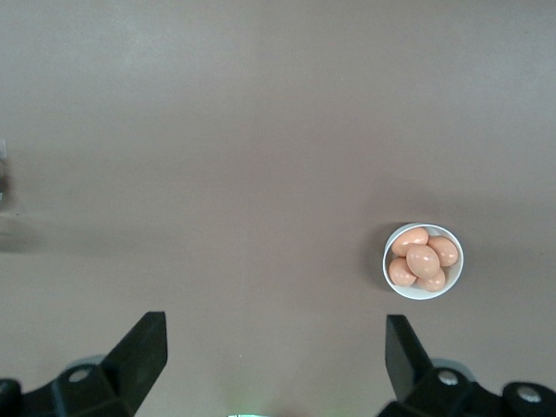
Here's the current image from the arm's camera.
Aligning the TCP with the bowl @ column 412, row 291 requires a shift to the right.
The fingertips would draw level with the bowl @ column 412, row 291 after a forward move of 0.39 m.
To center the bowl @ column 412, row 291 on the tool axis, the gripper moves 0.18 m right and 0.15 m down.
